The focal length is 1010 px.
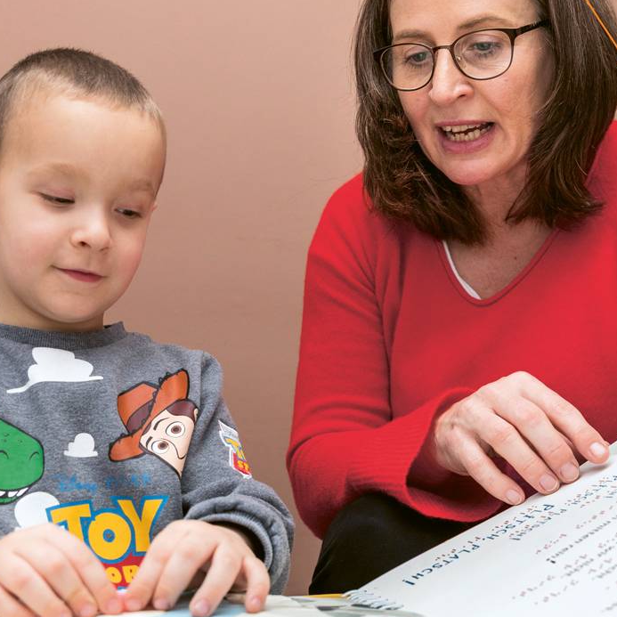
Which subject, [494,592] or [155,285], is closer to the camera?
[494,592]

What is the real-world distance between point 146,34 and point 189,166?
0.15 meters

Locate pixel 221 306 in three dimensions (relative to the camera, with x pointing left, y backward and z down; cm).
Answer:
(10, -112, 0)

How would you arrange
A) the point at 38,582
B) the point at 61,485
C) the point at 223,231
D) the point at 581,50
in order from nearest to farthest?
the point at 38,582 < the point at 61,485 < the point at 581,50 < the point at 223,231

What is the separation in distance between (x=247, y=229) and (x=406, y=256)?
0.73 feet

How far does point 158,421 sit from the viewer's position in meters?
0.70

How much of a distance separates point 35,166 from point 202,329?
45cm

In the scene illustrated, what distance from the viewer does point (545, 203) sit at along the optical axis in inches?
35.6

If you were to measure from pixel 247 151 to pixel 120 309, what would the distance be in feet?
0.71

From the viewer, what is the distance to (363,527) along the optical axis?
722 mm

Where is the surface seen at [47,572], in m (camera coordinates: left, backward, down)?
(0.12, -0.46, 0.12)

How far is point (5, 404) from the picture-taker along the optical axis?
665mm

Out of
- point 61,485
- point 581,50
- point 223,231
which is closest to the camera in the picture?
point 61,485

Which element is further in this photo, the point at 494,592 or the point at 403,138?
the point at 403,138

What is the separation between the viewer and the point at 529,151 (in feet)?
2.96

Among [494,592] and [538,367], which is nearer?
[494,592]

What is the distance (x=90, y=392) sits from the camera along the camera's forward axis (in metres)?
0.69

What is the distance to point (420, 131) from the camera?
90 centimetres

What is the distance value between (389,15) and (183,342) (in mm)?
408

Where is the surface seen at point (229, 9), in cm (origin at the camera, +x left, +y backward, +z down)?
(9, -109, -32)

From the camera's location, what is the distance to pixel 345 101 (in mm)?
1093

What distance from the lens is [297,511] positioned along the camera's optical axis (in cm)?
92
